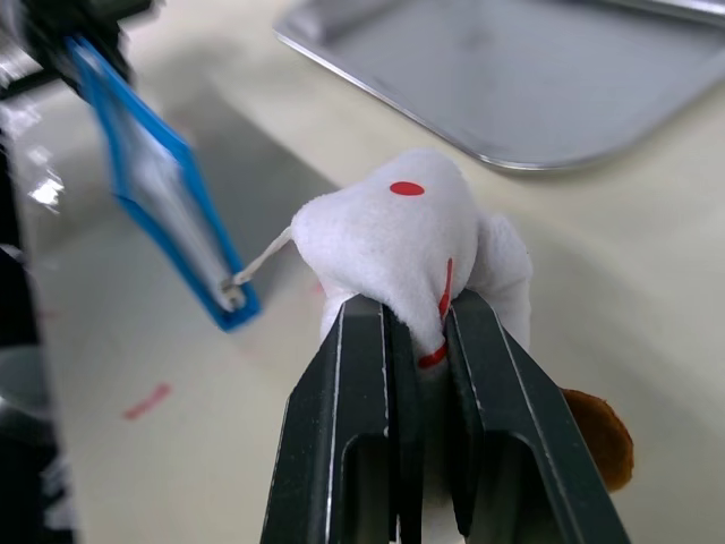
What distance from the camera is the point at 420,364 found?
7.1cm

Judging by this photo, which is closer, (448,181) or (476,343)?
(476,343)

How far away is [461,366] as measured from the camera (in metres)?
0.065

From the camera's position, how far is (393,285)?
73 mm

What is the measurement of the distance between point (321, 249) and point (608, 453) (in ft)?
0.205

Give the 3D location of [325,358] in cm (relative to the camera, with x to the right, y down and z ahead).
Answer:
(-0.5, 1.3, 6.7)

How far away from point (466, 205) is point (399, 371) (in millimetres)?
45

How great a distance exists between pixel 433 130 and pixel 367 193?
153 millimetres

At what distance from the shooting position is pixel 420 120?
23.7 centimetres

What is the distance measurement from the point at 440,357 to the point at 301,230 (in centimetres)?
3.9

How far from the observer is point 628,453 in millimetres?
78

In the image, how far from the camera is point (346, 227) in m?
0.083

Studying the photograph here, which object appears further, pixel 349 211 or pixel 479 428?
pixel 349 211

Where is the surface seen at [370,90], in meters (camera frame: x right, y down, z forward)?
(0.005, -0.110, 0.271)

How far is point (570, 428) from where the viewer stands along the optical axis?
0.195 ft

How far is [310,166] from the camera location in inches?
9.65

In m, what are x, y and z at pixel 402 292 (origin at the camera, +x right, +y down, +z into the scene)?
(0.007, 0.004, 0.072)

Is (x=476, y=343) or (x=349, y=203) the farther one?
(x=349, y=203)

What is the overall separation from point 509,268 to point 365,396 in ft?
0.174

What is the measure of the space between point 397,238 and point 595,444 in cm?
4.9

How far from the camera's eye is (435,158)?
0.357 ft
